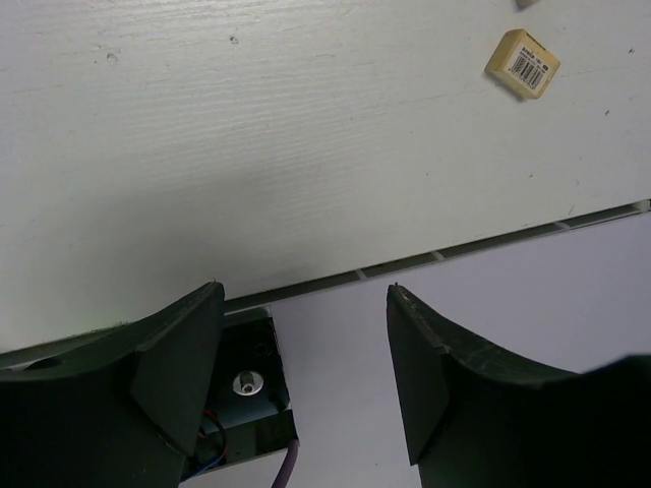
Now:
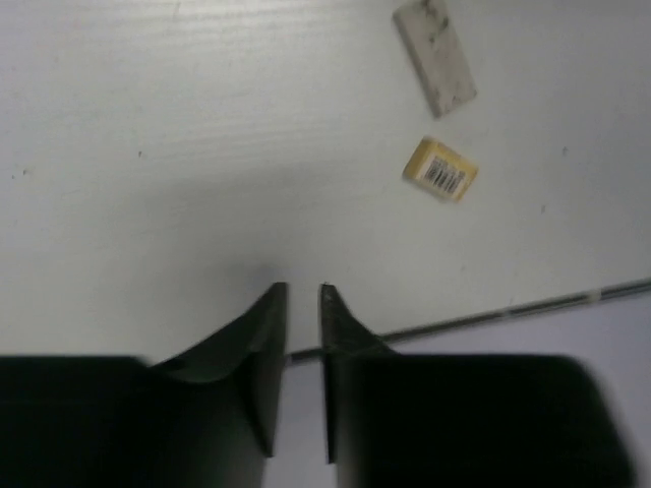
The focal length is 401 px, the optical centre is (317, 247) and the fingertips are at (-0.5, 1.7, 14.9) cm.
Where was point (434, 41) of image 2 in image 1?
out of view
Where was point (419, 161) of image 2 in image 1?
[507, 52]
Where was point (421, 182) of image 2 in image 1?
[505, 77]
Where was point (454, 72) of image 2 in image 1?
out of view
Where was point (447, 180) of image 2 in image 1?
[531, 74]
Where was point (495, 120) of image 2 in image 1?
[576, 13]
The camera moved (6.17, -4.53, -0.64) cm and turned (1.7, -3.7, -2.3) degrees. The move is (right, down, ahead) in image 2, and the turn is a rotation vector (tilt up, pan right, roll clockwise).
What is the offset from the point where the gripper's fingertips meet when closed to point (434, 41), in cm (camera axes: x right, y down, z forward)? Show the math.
Match in image 1: out of view, so can't triangulate
Depth by eye ≈ 18.4 cm
Right of the camera ≈ 5.4 cm
Down from the camera ≈ -9.6 cm
Offset = (right, down, depth) - fingertips = (5.4, -9.6, 18.4) - (-0.5, 1.7, 14.9) = (5.9, -11.3, 3.5) cm
Is that point where the fingertips would close? no
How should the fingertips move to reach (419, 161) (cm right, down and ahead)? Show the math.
Match in image 1: (507, 52)
Lens distortion: small
With the camera's turn undone = (507, 52) rotated by (-1.7, 3.7, 2.3) degrees = (545, 69)
Disparity in x = 545 - 419 = 126 px
Pixels from centre = 545 - 317 = 228 px
Depth = (focal length · move right - pixels from centre · move ahead) / disparity = (401 · 6.17 - 228 · (-0.64)) / 126 = (2474.17 - (-145.92)) / 126 = 2620.09 / 126 = 20.8 cm
Right of the camera = (x - centre x) · depth / focal length = (419 - 317) · 20.8 / 401 = 5.3 cm
Down from the camera = (y - centre y) · depth / focal length = (161 - 247) · 20.8 / 401 = -4.5 cm
Offset = (right, down, depth) - fingertips = (5.3, -4.5, 20.8) - (-0.5, 1.7, 14.9) = (5.8, -6.2, 5.9) cm
Is that point where the fingertips would close? no
